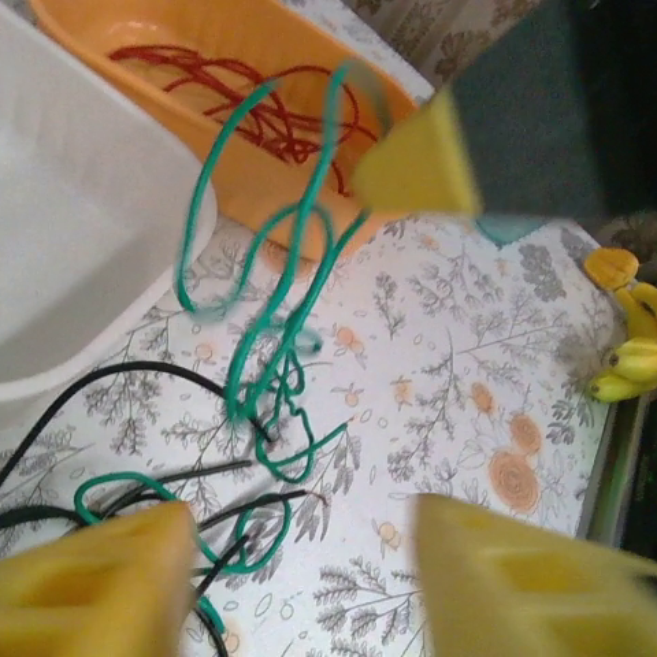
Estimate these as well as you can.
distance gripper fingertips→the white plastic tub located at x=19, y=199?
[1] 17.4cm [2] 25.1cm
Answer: 2
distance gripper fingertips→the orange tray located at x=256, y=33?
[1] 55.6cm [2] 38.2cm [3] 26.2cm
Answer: 2
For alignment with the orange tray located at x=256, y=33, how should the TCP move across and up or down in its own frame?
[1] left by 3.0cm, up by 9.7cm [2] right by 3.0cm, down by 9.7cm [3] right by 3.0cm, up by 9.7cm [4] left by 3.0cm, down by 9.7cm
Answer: 1
